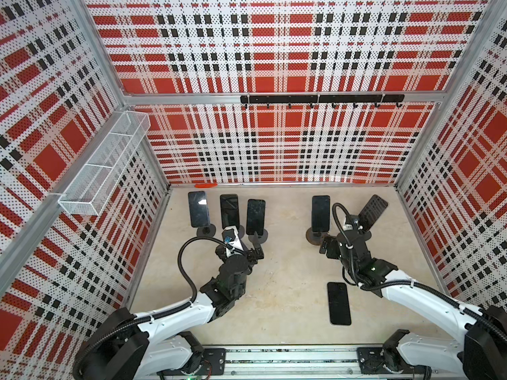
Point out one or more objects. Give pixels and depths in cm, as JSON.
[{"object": "tilted front black phone", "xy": [339, 310], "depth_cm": 84.3}, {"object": "black phone", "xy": [317, 201], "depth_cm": 93.8}, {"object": "black hook rail", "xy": [376, 99], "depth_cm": 89.4}, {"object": "stand", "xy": [204, 232], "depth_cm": 105.2}, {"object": "black phone", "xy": [195, 197], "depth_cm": 99.4}]
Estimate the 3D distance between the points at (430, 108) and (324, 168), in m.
0.49
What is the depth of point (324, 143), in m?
1.11
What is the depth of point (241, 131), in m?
1.06
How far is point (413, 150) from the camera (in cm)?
110.1
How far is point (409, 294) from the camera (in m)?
0.52
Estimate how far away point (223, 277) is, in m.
0.60
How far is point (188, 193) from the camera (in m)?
0.99
